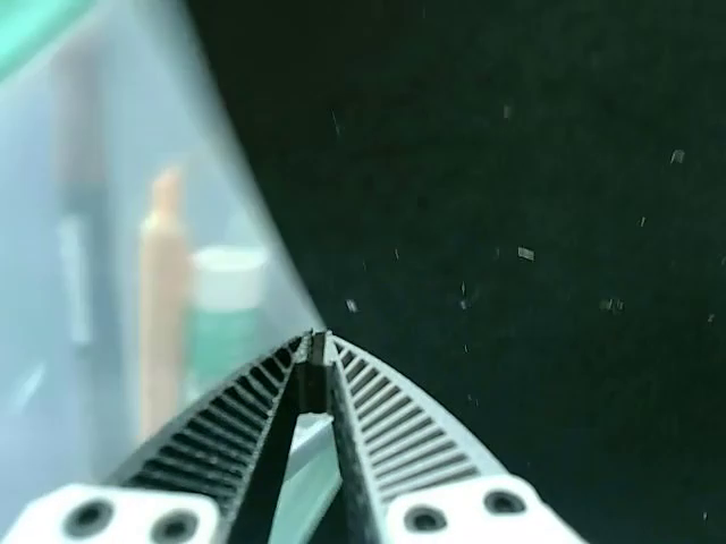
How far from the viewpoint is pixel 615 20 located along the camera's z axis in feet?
0.926

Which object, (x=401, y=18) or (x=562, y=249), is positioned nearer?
(x=562, y=249)

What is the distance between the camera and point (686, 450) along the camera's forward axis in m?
0.196

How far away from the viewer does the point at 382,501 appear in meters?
0.080

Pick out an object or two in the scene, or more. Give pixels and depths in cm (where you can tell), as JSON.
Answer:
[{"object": "pouch wall", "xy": [115, 170]}, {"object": "wooden pencil", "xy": [162, 285]}, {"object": "black table cover", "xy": [511, 170], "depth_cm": 26.7}]

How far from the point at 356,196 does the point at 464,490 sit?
9.09 inches

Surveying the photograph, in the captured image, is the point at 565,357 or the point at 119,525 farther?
the point at 565,357

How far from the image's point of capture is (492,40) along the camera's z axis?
12.04 inches

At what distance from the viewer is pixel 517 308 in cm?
23.8

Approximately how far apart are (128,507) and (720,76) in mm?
303

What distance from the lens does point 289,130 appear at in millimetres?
334

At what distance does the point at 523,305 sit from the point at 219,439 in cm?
17.6

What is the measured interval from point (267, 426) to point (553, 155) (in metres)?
0.218

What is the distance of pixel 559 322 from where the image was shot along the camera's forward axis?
0.230m

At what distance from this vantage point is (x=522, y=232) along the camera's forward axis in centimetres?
25.2

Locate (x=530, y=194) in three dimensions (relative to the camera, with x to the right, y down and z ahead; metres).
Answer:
(0.084, -0.039, 0.258)

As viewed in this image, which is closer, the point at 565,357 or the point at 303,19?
the point at 565,357

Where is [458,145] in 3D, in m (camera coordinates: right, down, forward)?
(0.053, -0.070, 0.284)
